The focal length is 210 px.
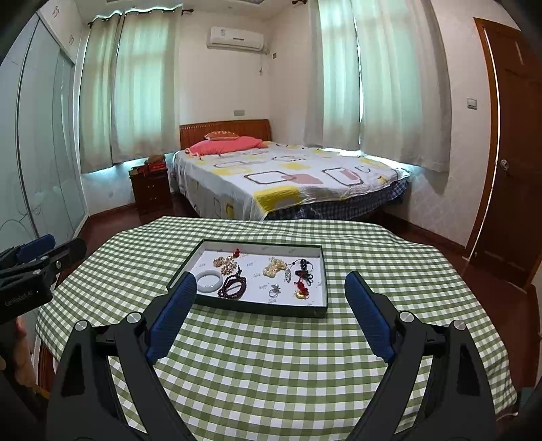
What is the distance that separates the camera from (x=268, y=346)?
0.308m

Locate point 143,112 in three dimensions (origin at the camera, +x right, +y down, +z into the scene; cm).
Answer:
(-157.1, -130.4, 196.7)

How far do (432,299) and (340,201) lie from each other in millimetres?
781

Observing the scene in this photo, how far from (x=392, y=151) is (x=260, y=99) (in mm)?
2201

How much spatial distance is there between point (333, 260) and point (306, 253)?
7.4 cm

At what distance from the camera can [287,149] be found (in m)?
2.222

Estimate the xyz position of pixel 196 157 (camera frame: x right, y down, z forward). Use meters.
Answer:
(-0.792, -0.648, 2.051)

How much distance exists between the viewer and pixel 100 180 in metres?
1.939

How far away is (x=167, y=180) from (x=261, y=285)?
2.143 m

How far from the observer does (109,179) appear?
201.7 centimetres

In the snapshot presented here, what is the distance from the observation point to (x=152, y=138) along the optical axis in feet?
7.066

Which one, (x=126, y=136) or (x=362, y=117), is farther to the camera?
(x=126, y=136)

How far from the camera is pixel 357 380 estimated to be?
229mm

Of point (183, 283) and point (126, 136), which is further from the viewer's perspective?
point (126, 136)

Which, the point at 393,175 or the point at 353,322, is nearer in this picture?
the point at 353,322

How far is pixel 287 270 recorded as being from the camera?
49.4cm

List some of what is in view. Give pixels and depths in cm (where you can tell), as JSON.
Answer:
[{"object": "small red charm", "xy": [236, 252], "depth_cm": 55.2}, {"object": "pale jade bangle", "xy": [209, 282]}, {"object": "small silver ring", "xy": [274, 290]}, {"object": "black-and-red corded pendant", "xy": [302, 276], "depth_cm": 47.1}, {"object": "dark red bead bracelet", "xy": [233, 287]}]

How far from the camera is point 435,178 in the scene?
1.301m
